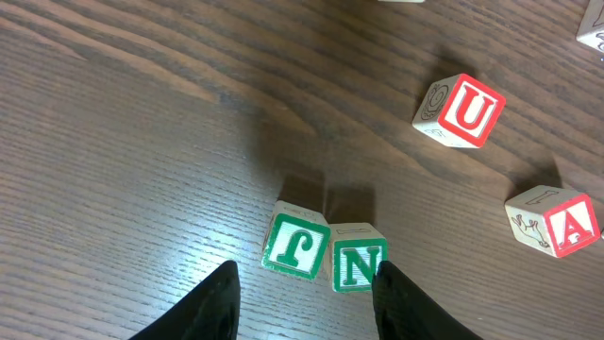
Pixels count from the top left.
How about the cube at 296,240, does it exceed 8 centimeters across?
No
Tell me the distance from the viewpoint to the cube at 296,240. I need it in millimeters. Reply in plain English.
The cube at 296,240 is at a depth of 158 millimeters.
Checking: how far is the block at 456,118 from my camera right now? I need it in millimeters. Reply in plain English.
From the lens, the block at 456,118 is about 160 millimeters away.
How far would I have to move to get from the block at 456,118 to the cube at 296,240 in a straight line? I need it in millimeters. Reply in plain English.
From the block at 456,118 to the cube at 296,240 it is 105 millimeters.
